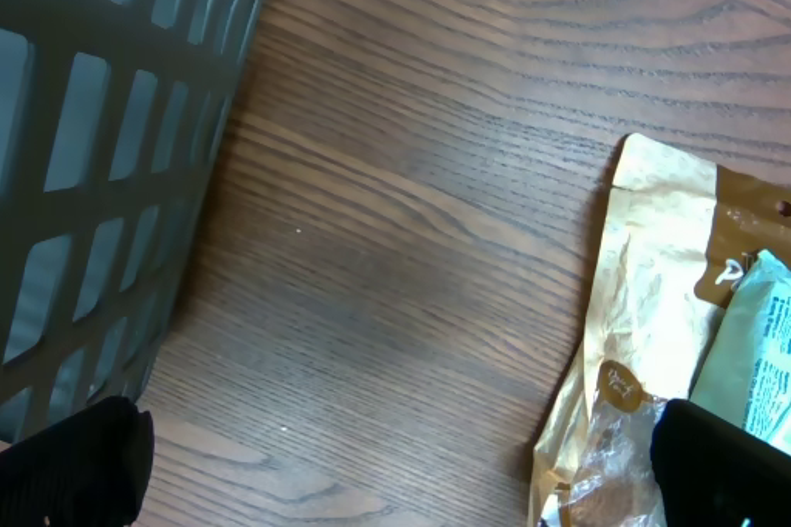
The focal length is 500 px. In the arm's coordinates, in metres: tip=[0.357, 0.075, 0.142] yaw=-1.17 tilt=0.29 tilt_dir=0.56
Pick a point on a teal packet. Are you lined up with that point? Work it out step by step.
Teal packet: at (787, 373)
Spot straight below the gripper: (397, 269)
Offset right in the image ≈ 0.154 m
Offset up in the image ≈ -0.027 m
Image right, in the arm's axes = (cos(yaw), sin(yaw)) = (cos(-1.17), sin(-1.17)) = (0.390, -0.921)
Image up, in the arm's axes = (-sin(yaw), cos(yaw)) = (0.921, 0.390)
Move = offset right × image right + offset up × image up = 0.154 × (0.390, -0.921) + (-0.027) × (0.921, 0.390) = (0.035, -0.152) m
Goal = tip + move = (0.357, 0.075) + (0.035, -0.152) = (0.392, -0.077) m
Length of the move = √(0.035² + (-0.152)²) = 0.156 m
Lined up (within 0.02 m)? 0.156 ≥ 0.02, so no
